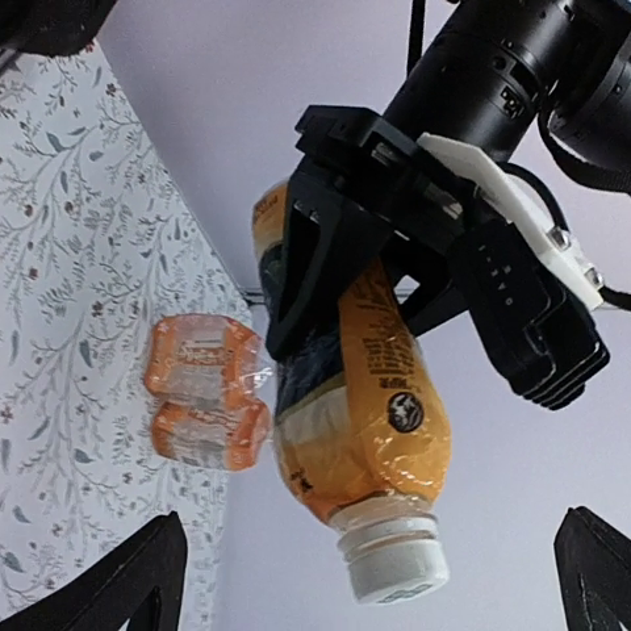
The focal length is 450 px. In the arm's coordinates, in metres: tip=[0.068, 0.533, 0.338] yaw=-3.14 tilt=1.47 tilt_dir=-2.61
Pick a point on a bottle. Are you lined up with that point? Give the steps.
Bottle: at (360, 437)
Spot straight below the gripper: left of the image
Error right in the image ≈ 0.036 m
Error up in the image ≈ 0.018 m
Image right, in the arm's axes = (cos(yaw), sin(yaw)) = (cos(-3.14), sin(-3.14)) = (-1.000, -0.002)
Image up, in the arm's axes = (-sin(yaw), cos(yaw)) = (0.002, -1.000)
Move = error right · image right + error up · image up = 0.036 · (-1.000, -0.002) + 0.018 · (0.002, -1.000) = (-0.036, -0.018) m
New position = tip + move = (0.068, 0.533) + (-0.036, -0.018) = (0.032, 0.515) m
Distance to move = √((-0.036)² + (-0.018)²) = 0.040 m
Lined up (within 0.02 m)? 0.040 ≥ 0.02, so no
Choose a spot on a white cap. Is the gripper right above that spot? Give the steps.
White cap: at (396, 555)
Spot straight below the gripper: left of the image
Error right in the image ≈ 0.029 m
Error up in the image ≈ -0.018 m
Image right, in the arm's axes = (cos(yaw), sin(yaw)) = (cos(-3.14), sin(-3.14)) = (-1.000, -0.002)
Image up, in the arm's axes = (-sin(yaw), cos(yaw)) = (0.002, -1.000)
Move = error right · image right + error up · image up = 0.029 · (-1.000, -0.002) + (-0.018) · (0.002, -1.000) = (-0.029, 0.018) m
New position = tip + move = (0.068, 0.533) + (-0.029, 0.018) = (0.039, 0.551) m
Distance to move = √((-0.029)² + 0.018²) = 0.034 m
Lined up (within 0.02 m)? 0.034 ≥ 0.02, so no
